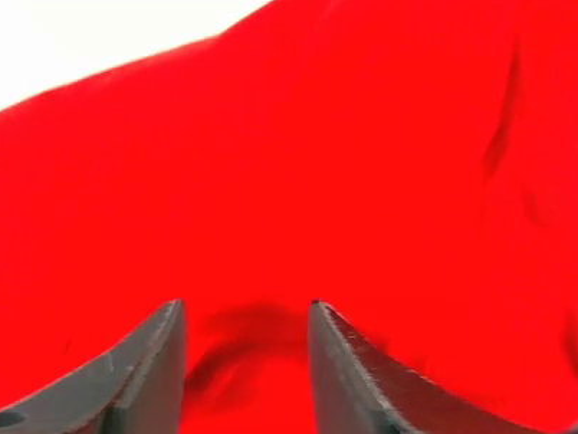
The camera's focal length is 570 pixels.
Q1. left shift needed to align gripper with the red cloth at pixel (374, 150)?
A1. No.

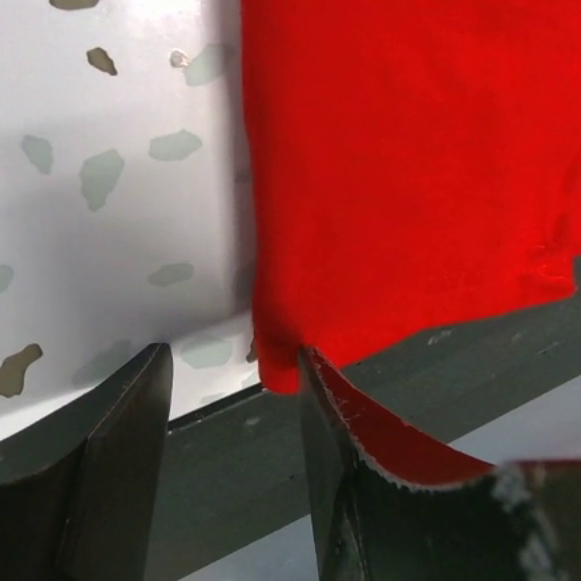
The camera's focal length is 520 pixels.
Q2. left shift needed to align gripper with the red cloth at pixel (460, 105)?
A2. No.

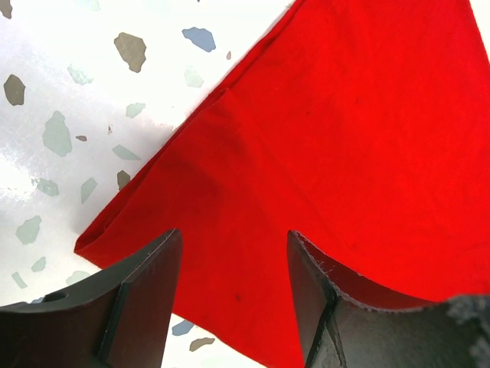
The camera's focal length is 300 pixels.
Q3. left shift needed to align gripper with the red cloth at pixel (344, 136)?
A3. No.

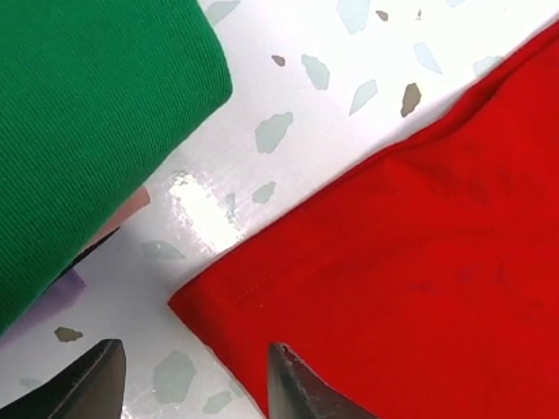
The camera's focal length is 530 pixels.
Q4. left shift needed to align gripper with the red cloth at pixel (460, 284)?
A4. No.

